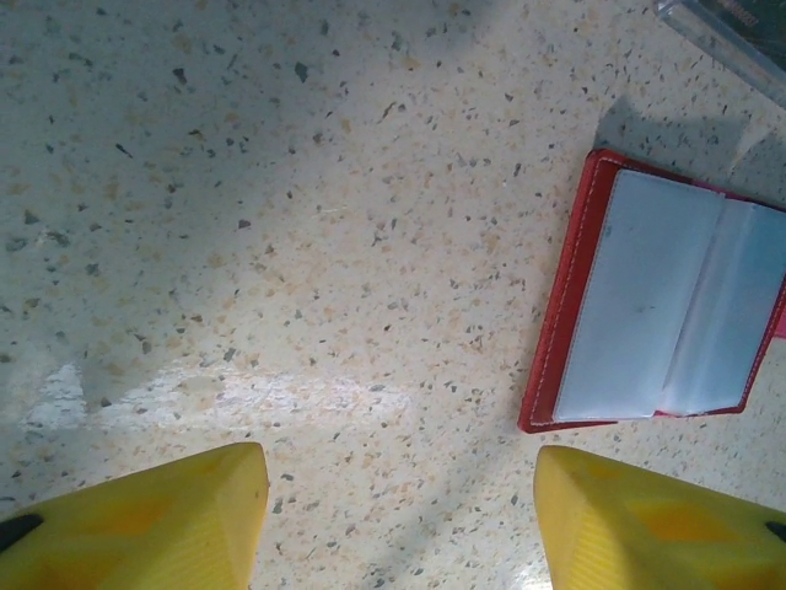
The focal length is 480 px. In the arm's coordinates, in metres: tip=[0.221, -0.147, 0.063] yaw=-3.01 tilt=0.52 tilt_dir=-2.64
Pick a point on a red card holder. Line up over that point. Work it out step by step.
Red card holder: pixel (604, 162)
Spot straight below the gripper: (312, 365)
Gap right in the image ≈ 0.101 m
Gap up in the image ≈ 0.055 m
Image right, in the arm's axes = (cos(yaw), sin(yaw)) = (cos(-3.01), sin(-3.01)) = (-0.991, -0.131)
Image up, in the arm's axes = (-sin(yaw), cos(yaw)) = (0.131, -0.991)
Move = gap right × image right + gap up × image up = 0.101 × (-0.991, -0.131) + 0.055 × (0.131, -0.991) = (-0.093, -0.068) m
New position = tip + move = (0.221, -0.147) + (-0.093, -0.068) = (0.128, -0.215) m
Length of the move = √((-0.093)² + (-0.068)²) = 0.115 m
Already lined up (within 0.02 m)? 0.115 ≥ 0.02, so no
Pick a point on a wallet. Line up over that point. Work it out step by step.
Wallet: pixel (667, 300)
Spot straight below the gripper: (312, 365)
Gap right in the image ≈ 0.142 m
Gap up in the image ≈ 0.002 m
Image right, in the arm's axes = (cos(yaw), sin(yaw)) = (cos(-3.01), sin(-3.01)) = (-0.991, -0.131)
Image up, in the arm's axes = (-sin(yaw), cos(yaw)) = (0.131, -0.991)
Move = gap right × image right + gap up × image up = 0.142 × (-0.991, -0.131) + 0.002 × (0.131, -0.991) = (-0.140, -0.021) m
New position = tip + move = (0.221, -0.147) + (-0.140, -0.021) = (0.081, -0.168) m
Length of the move = √((-0.140)² + (-0.021)²) = 0.142 m
Already lined up (within 0.02 m)? 0.142 ≥ 0.02, so no
